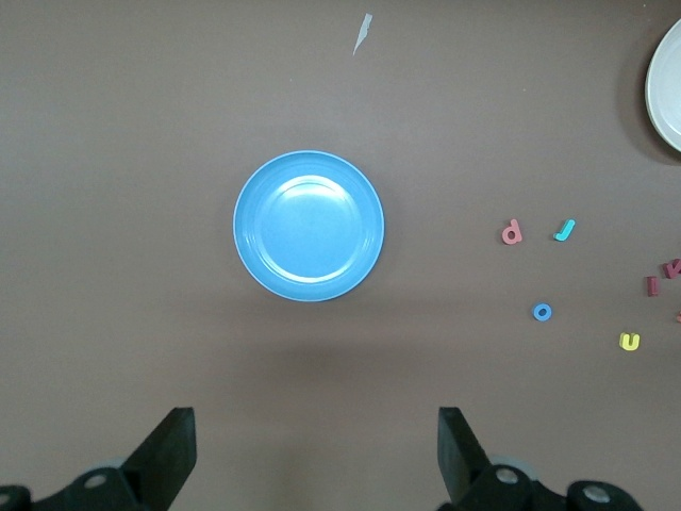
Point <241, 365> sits 58 cm from the camera.
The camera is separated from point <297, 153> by 53 cm.
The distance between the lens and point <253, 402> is 59 cm.
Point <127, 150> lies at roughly 55 cm from the camera.
